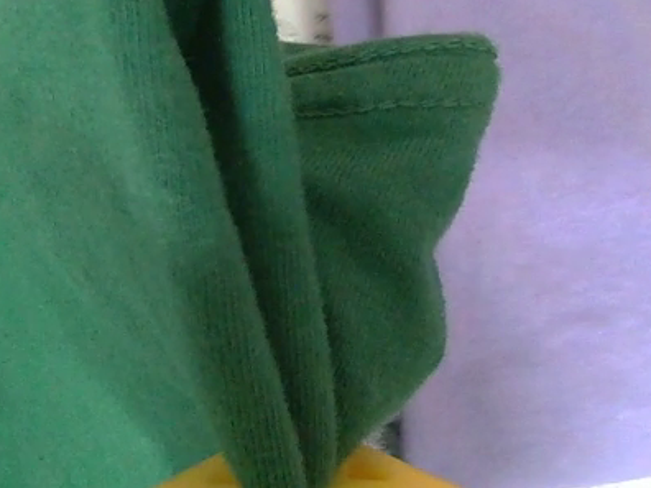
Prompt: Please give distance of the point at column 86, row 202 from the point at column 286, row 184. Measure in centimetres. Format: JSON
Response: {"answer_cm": 3.5}

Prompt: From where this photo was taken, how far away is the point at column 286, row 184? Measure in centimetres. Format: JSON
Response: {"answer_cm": 7.7}

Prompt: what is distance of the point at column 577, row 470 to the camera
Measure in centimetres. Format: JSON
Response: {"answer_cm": 23.8}

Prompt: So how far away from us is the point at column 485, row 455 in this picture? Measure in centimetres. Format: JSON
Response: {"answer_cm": 23.5}

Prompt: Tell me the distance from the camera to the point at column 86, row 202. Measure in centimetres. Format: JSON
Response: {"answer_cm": 9.4}

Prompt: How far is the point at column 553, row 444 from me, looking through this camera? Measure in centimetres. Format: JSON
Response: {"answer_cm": 23.6}

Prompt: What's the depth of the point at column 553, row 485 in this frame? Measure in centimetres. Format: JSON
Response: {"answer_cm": 23.9}

